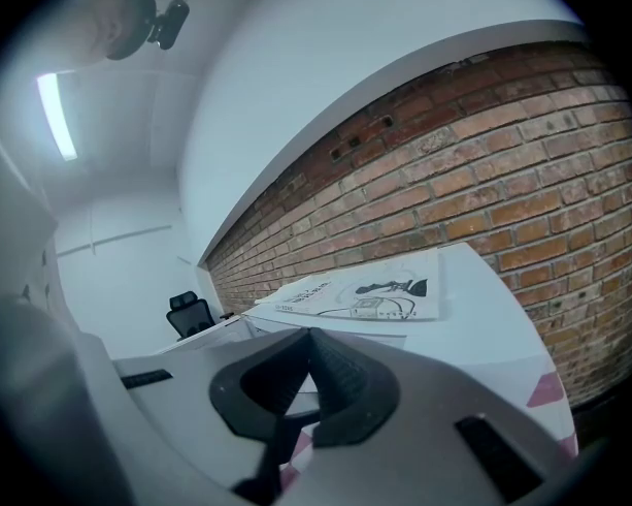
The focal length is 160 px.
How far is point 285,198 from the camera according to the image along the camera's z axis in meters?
0.672

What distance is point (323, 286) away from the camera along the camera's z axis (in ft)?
0.941

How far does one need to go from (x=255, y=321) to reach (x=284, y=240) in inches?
19.46

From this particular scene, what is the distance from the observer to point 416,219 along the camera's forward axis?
0.379 m

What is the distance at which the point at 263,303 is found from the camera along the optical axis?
343mm

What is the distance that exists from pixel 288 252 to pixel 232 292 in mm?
1129

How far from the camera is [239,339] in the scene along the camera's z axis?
297mm

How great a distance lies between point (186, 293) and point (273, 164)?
195.6 cm

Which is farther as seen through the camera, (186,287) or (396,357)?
(186,287)

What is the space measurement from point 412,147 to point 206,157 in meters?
1.225

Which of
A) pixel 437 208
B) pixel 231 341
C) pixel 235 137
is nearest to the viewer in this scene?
pixel 231 341

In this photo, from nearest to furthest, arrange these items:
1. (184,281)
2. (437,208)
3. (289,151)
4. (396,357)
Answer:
(396,357), (437,208), (289,151), (184,281)

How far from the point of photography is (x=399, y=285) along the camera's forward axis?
0.164 m

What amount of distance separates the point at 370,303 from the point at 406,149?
0.425m

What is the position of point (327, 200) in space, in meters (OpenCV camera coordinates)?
(0.041, -0.186, 0.541)

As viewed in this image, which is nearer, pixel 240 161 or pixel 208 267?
pixel 240 161

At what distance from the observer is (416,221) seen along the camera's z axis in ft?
1.246

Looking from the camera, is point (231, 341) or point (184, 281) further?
point (184, 281)

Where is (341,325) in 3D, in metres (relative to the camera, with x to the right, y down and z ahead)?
(0.027, 0.075, 0.151)

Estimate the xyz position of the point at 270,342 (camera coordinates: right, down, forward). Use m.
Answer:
(-0.026, 0.051, 0.080)

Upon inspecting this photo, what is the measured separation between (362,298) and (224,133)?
100.3cm

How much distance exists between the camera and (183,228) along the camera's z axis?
192.8 centimetres

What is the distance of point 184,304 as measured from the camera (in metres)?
1.468
